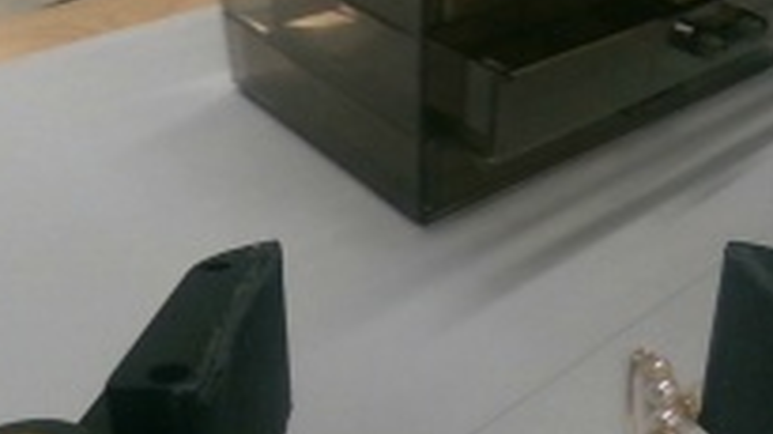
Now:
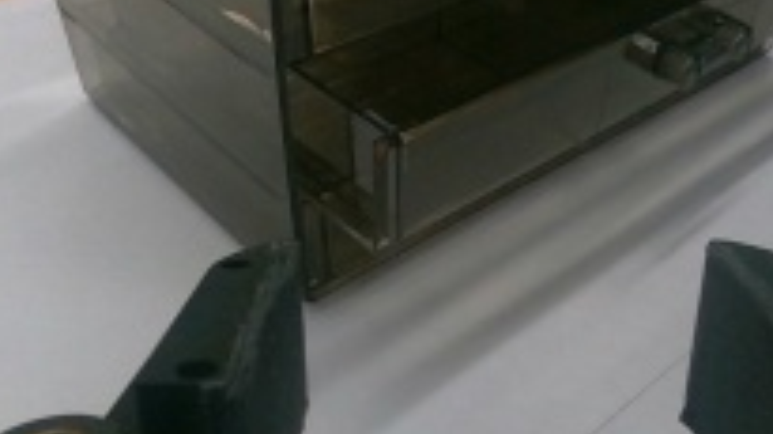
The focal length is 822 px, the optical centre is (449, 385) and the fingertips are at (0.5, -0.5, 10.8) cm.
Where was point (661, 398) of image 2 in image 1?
[697, 296]
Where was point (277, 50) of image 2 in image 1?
[422, 14]
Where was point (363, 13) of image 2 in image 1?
out of view
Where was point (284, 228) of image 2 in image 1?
[410, 161]
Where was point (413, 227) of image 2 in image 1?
[511, 153]
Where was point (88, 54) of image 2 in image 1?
[243, 51]
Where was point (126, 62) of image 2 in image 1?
[283, 49]
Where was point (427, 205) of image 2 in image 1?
[521, 139]
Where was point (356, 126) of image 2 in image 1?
[471, 76]
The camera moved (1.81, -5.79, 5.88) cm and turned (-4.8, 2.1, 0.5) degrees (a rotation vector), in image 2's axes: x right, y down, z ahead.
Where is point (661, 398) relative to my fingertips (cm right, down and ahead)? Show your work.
In image 1: (697, 296)
Lens distortion: small
With the camera's turn undone = (697, 296) rotated by (4.8, -2.1, -0.5) degrees = (666, 225)
Parallax in y = 225 - 398 = -173 px
Pixels from centre = 225 - 385 = -160 px
Depth = (focal length × move down - pixels from centre × move ahead) / parallax = (822 × (-5.79) - (-160) × 5.88) / (-173) = (-4759.38 - (-940.8)) / (-173) = -3818.58 / (-173) = 22.1 cm
Right of the camera = (x - centre x) × depth / focal length = (661 - 449) × 22.1 / 822 = 5.7 cm
Down from the camera = (y - centre y) × depth / focal length = (398 - 385) × 22.1 / 822 = 0.3 cm
From the fingertips = (right, down, depth) - fingertips = (5.7, 0.3, 22.1) - (0.5, -0.5, 10.8) = (5.2, 0.8, 11.3) cm
Would closing now pinch that exact spot? no
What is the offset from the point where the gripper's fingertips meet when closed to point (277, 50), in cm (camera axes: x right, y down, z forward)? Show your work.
In image 1: (422, 14)
Lens distortion: small
With the camera's turn undone = (422, 14) rotated by (4.8, -2.1, -0.5) degrees = (386, -73)
Parallax in y = -73 - 50 = -123 px
Pixels from centre = -73 - 385 = -458 px
Depth = (focal length × move down - pixels from centre × move ahead) / parallax = (822 × (-5.79) - (-458) × 5.88) / (-123) = (-4759.38 - (-2693.04)) / (-123) = -2066.34 / (-123) = 16.8 cm
Right of the camera = (x - centre x) × depth / focal length = (277 - 449) × 16.8 / 822 = -3.5 cm
Down from the camera = (y - centre y) × depth / focal length = (50 - 385) × 16.8 / 822 = -6.8 cm
From the fingertips = (right, down, depth) - fingertips = (-3.5, -6.8, 16.8) - (0.5, -0.5, 10.8) = (-4.0, -6.3, 6.0) cm
Would closing now pinch that exact spot? no
